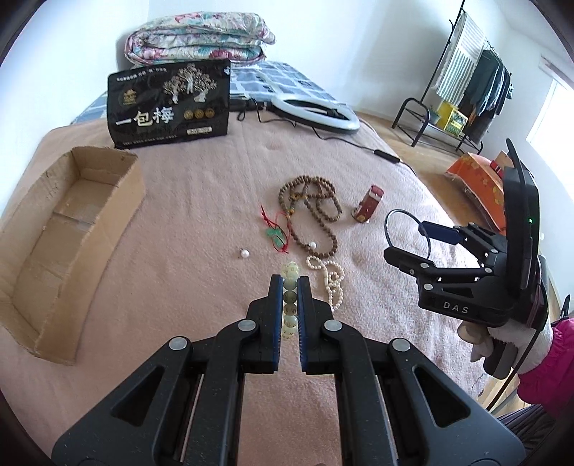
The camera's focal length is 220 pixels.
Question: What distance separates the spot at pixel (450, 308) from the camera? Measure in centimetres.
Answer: 11.9 centimetres.

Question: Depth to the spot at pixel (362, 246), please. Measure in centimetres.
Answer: 28.9 centimetres.

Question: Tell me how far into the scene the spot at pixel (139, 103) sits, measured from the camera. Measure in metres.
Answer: 0.276 metres.

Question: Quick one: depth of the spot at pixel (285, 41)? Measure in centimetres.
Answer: 116.6 centimetres.

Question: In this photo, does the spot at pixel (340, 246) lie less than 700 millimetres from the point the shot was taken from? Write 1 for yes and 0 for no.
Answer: 1

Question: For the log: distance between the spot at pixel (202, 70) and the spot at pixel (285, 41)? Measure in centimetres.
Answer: 136.3 centimetres.

